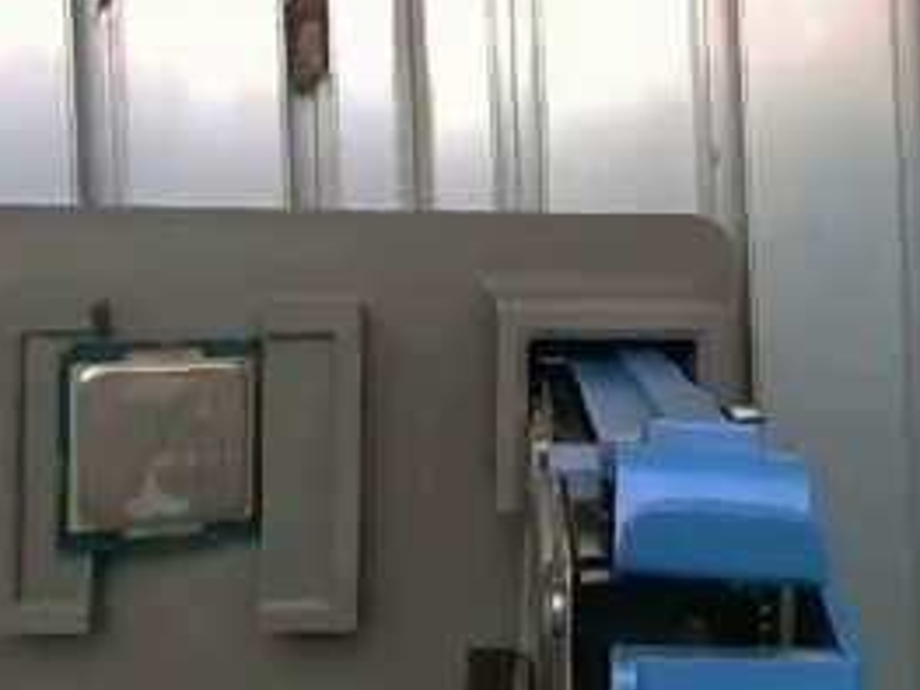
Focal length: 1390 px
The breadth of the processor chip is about 33 millimeters.
